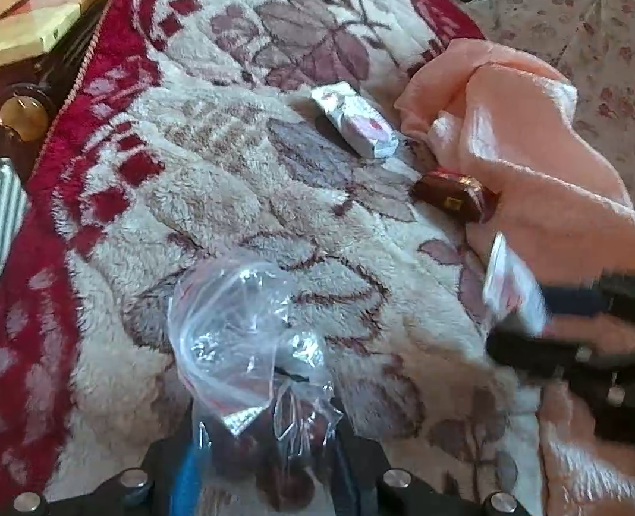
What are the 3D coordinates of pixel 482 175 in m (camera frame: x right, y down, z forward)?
(0.138, -0.072, 0.278)

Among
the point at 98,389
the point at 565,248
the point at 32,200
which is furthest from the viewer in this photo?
the point at 565,248

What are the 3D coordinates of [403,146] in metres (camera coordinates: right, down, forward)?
(0.082, -0.106, 0.328)

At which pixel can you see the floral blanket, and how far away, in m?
(244, 191), 0.218 m

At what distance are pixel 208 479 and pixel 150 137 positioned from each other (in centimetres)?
21.8

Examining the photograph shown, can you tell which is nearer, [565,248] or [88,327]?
[88,327]

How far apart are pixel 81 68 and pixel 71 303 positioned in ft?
0.936

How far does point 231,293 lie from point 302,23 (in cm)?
35.5

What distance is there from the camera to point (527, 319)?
148mm

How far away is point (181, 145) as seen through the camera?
0.228 m

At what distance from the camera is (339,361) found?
0.546ft

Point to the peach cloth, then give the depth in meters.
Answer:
[542, 156], 0.270 meters

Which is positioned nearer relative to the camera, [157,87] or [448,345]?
[448,345]

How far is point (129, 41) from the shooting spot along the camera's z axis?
0.966ft

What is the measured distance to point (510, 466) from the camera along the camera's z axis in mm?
175

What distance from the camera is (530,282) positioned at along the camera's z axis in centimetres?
15.9

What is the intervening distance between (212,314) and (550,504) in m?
0.251

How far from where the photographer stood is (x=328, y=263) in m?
0.204

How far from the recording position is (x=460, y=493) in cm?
15.2
